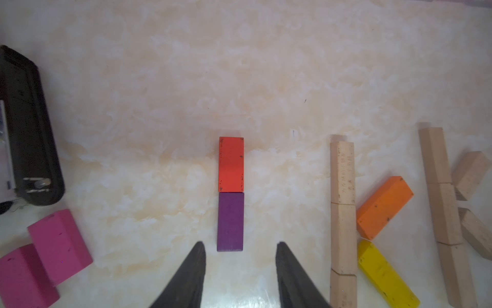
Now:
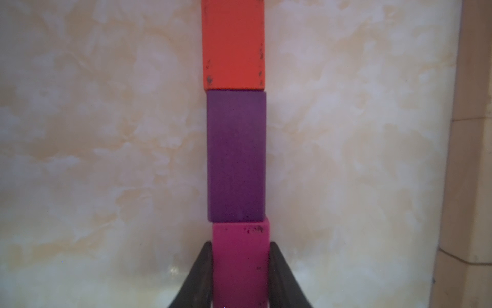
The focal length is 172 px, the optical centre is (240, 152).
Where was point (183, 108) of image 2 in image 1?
[207, 196]
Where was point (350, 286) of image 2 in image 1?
hidden
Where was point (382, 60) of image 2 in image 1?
[296, 174]
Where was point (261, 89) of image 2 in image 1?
[242, 192]
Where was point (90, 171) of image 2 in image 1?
[161, 226]
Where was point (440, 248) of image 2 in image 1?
[331, 268]
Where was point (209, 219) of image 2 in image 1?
[217, 250]
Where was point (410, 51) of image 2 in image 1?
[309, 170]
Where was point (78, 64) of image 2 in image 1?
[162, 176]
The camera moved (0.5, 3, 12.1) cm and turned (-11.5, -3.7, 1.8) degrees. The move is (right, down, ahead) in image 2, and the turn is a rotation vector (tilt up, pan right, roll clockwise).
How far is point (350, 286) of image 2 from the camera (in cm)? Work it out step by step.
Match in image 1: hidden, so can't triangulate
Estimated depth ≈ 10.7 cm
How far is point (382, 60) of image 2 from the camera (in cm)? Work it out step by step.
Match in image 1: (296, 174)
Lens distortion: small, but non-square pixels can throw off triangulation
Estimated depth ≈ 10.1 cm
